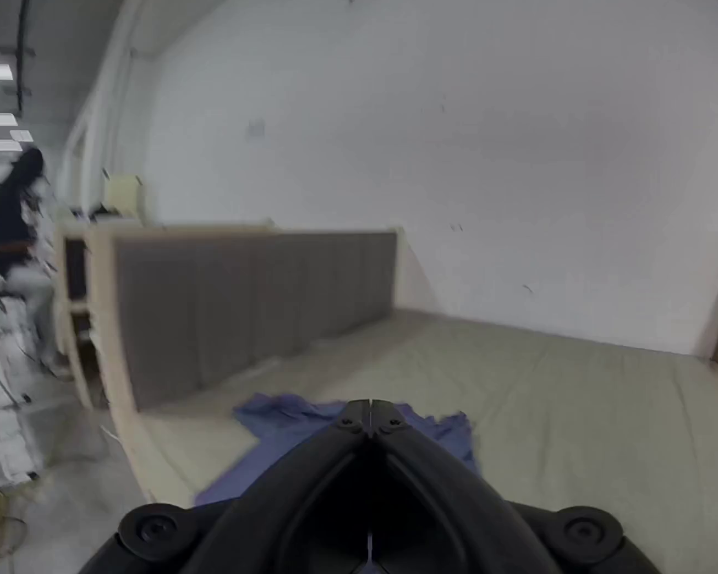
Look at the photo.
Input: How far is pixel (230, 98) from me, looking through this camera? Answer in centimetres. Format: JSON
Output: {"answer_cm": 198.9}
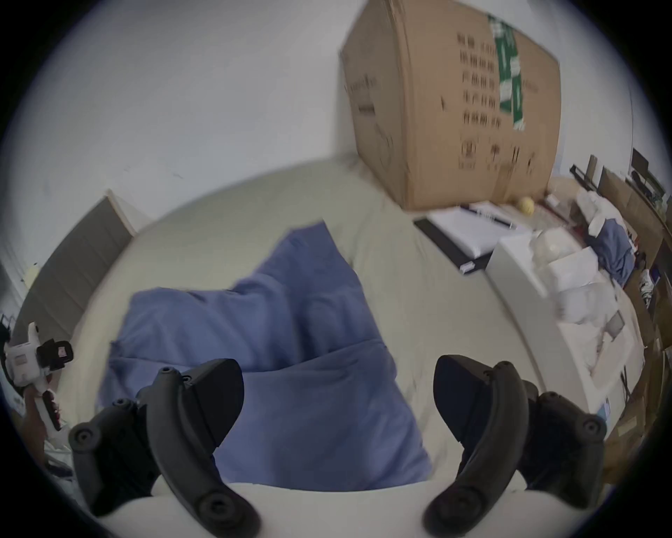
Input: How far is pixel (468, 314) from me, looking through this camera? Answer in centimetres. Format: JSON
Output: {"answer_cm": 22.4}
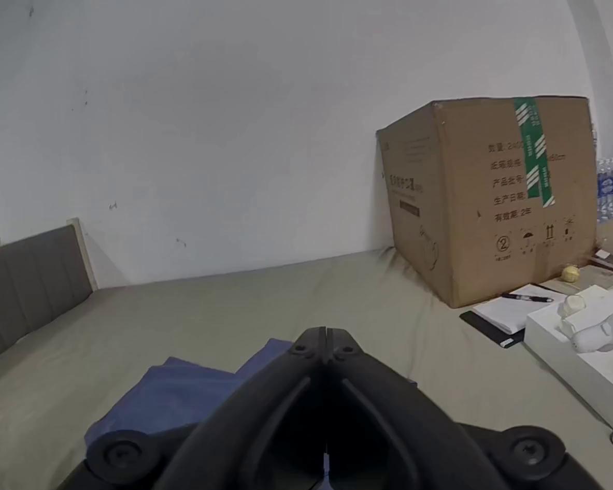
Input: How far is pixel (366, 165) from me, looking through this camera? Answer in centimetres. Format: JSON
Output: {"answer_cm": 116.1}
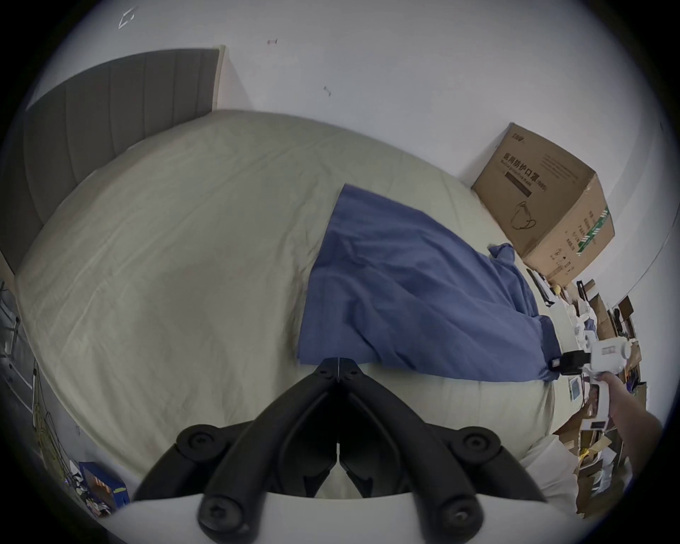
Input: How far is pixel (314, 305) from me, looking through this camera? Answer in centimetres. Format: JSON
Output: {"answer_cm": 20.7}
